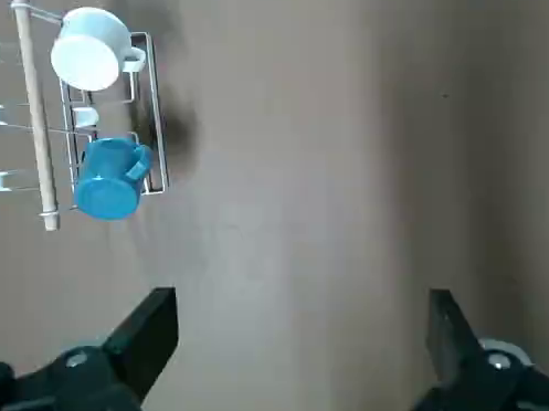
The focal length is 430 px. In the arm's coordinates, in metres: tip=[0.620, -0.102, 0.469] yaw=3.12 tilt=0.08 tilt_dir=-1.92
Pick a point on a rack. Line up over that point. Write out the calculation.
Rack: at (39, 108)
Going straight down, the gripper lands at: (319, 175)
Error right in the image ≈ -0.293 m
Error up in the image ≈ 0.087 m
Image right, in the arm's axes = (cos(yaw), sin(yaw)) = (cos(3.12), sin(3.12)) = (-1.000, 0.022)
Image up, in the arm's axes = (-sin(yaw), cos(yaw)) = (-0.022, -1.000)
Move = error right × image right + error up × image up = -0.293 × (-1.000, 0.022) + 0.087 × (-0.022, -1.000) = (0.291, -0.093) m
New position = tip + move = (0.620, -0.102) + (0.291, -0.093) = (0.911, -0.195) m
Distance to move = √(0.291² + (-0.093)²) = 0.305 m
Lined up before moving (within 0.02 m)? 0.305 ≥ 0.02, so no
